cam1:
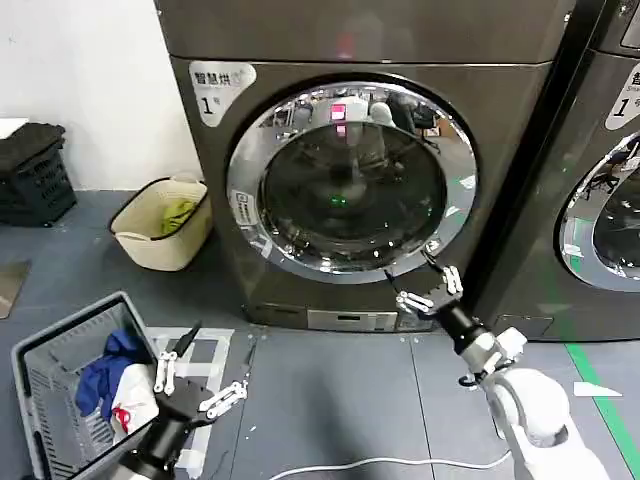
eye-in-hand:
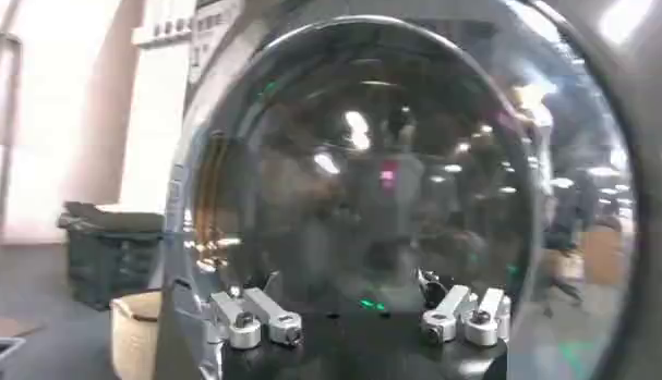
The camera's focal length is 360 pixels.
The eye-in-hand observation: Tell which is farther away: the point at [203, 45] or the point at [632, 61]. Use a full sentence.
Between the point at [203, 45] and the point at [632, 61], the object deeper in the scene is the point at [203, 45].
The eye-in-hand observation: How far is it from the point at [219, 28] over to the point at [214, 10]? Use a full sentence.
From the point at [219, 28] to the point at [214, 10] it is 1.3 in.
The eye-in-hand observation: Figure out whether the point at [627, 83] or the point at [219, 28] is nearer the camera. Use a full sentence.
Weighing the point at [219, 28] against the point at [627, 83] for camera distance, the nearer is the point at [627, 83].
